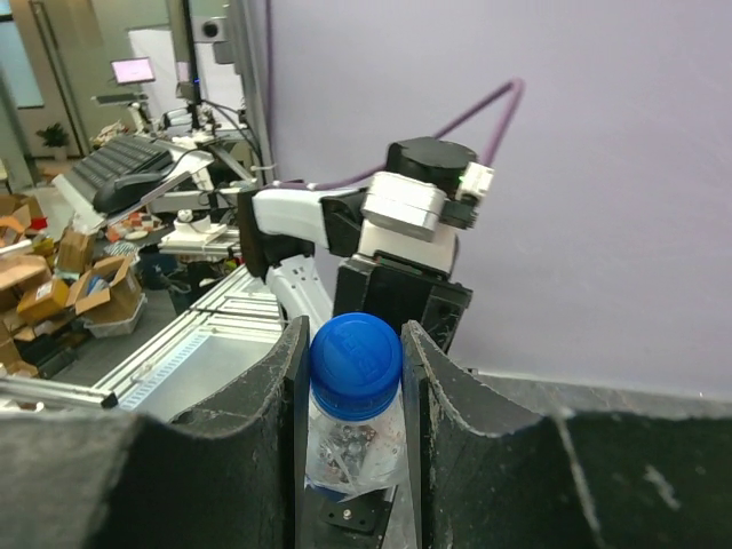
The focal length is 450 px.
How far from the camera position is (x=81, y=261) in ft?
9.210

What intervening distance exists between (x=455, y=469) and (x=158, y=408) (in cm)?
80.1

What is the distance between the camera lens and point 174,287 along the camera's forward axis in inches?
90.43

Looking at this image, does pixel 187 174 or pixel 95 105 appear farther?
pixel 95 105

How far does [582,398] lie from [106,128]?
198.33 inches

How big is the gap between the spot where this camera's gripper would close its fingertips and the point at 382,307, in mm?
140

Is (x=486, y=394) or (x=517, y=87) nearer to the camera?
(x=486, y=394)

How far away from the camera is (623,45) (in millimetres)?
586

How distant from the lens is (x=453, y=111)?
68.3 cm

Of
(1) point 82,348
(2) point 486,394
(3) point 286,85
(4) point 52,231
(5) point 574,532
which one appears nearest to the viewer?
(5) point 574,532

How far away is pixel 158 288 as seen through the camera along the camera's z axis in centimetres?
296.2

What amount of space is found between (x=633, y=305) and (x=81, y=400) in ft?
3.074

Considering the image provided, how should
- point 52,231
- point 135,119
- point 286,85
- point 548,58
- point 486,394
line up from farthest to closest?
point 135,119 → point 52,231 → point 286,85 → point 548,58 → point 486,394

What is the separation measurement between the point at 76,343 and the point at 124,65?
258.2 centimetres

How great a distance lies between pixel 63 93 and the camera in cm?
447.9

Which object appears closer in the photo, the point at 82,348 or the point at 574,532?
the point at 574,532

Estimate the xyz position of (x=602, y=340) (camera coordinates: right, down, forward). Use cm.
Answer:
(41.5, 11.2, 77.5)

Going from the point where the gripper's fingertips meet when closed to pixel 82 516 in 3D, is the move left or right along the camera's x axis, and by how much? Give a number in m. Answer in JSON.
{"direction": "left", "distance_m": 0.018}

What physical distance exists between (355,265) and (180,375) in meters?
0.684

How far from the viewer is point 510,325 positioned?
0.814 meters

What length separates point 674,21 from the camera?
0.561m

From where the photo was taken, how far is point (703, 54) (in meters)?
0.568

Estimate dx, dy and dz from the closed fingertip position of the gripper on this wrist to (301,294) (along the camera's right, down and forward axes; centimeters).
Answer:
(-8.0, 0.7, 44.1)

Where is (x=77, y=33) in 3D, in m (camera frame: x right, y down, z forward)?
(-2.726, -2.302, 4.214)

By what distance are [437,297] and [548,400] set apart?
548 mm

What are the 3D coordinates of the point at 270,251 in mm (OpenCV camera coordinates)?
(-125, -33, 597)

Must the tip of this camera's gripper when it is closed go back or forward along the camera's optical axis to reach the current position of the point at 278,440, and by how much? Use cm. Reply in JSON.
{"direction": "back", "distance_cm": 6.2}
